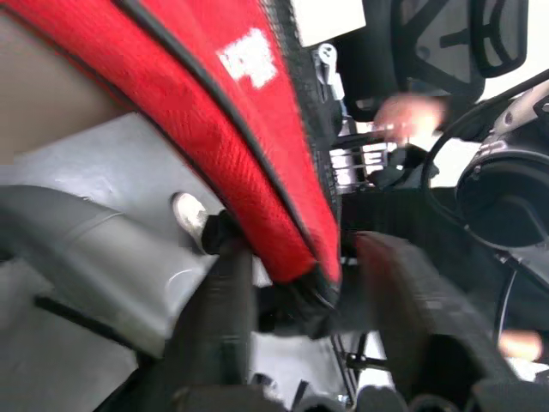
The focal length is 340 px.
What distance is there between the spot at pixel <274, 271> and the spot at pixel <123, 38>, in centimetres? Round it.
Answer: about 7 cm
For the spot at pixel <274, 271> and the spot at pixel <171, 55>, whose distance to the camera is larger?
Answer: the spot at pixel <274, 271>
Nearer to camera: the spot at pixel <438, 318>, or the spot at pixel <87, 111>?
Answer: the spot at pixel <438, 318>
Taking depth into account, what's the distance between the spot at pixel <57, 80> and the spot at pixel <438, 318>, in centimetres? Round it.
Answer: about 10 cm
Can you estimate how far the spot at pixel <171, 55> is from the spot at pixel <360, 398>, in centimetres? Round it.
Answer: about 8 cm
